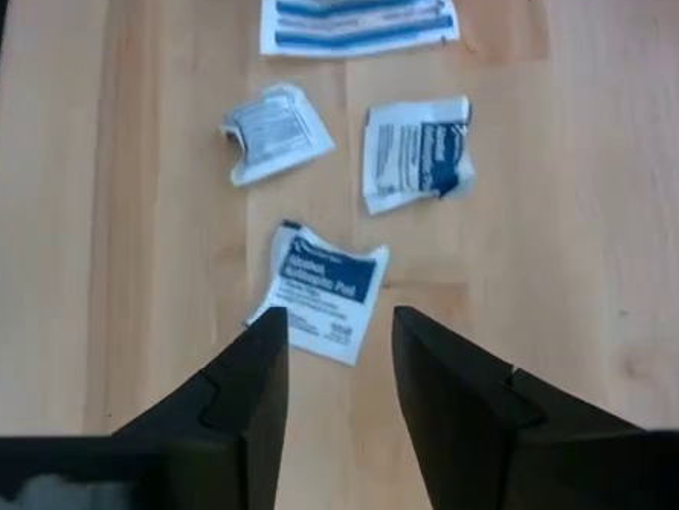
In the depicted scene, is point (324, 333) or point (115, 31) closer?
point (324, 333)

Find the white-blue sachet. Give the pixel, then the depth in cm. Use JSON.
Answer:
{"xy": [318, 289], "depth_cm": 20.3}

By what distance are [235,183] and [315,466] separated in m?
0.12

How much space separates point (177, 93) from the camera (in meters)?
0.23

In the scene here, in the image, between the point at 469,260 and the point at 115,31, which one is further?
the point at 115,31

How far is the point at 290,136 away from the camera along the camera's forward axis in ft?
0.71

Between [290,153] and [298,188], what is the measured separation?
0.01 m

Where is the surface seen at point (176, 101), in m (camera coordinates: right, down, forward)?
(-0.078, -0.073, 0.232)

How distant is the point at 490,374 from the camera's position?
0.07m

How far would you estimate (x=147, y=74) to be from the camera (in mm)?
238

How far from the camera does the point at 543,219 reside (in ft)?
0.65

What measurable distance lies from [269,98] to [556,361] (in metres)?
0.16

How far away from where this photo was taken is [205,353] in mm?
203

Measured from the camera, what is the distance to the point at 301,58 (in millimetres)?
228

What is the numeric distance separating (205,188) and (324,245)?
6.1 centimetres

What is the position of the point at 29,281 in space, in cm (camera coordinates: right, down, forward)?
(-14.4, 1.2, 22.1)

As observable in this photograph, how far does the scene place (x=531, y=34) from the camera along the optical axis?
21.6cm
